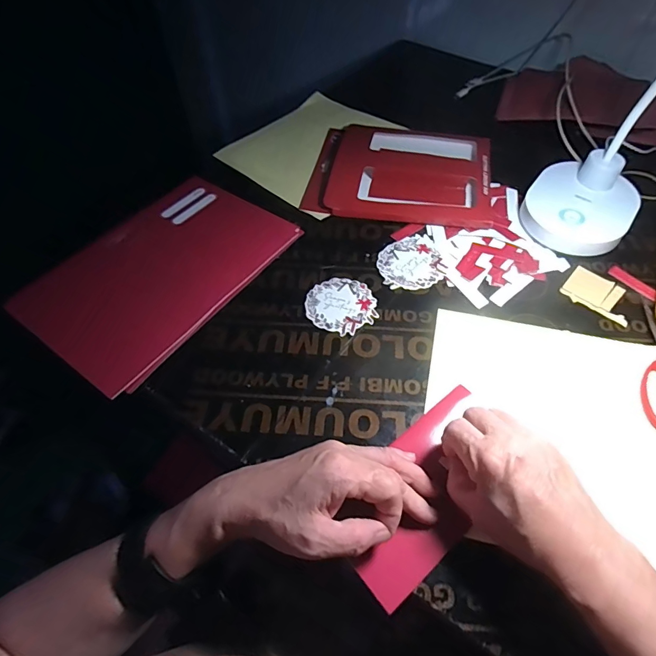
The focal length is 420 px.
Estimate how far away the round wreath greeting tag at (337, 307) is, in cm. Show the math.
Endpoints: (303, 304), (377, 304)
Actual size ≈ 7.8 cm
Size in the image = 377 − 303 = 74 px
Depth = focal length × actual size ÷ size in the image = 420 × 7.8 ÷ 74 = 44.3 cm
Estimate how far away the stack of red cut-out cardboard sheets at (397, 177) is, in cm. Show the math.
Endpoints: (314, 169), (490, 185)
Actual size ≈ 24.2 cm
Size in the image = √((490 − 314)² + (185 − 169)²) = 177 px
Depth = focal length × actual size ÷ size in the image = 420 × 24.2 ÷ 177 = 57.4 cm
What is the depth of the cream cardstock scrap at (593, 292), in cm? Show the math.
Endpoints: (559, 289), (627, 323)
Actual size ≈ 8.2 cm
Size in the image = √((627 − 559)² + (323 − 289)²) = 76 px
Depth = focal length × actual size ÷ size in the image = 420 × 8.2 ÷ 76 = 45.3 cm
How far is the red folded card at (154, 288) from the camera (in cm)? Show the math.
Endpoints: (60, 358), (235, 196)
Actual size ≈ 26.5 cm
Size in the image = √((235 − 60)² + (358 − 196)²) = 238 px
Depth = focal length × actual size ÷ size in the image = 420 × 26.5 ÷ 238 = 46.8 cm
